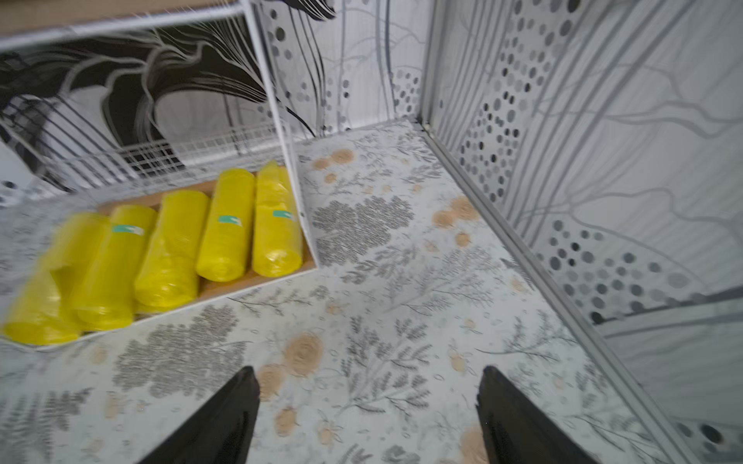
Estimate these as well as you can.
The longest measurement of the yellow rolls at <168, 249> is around 14 cm.
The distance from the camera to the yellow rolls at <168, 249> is 28 cm.
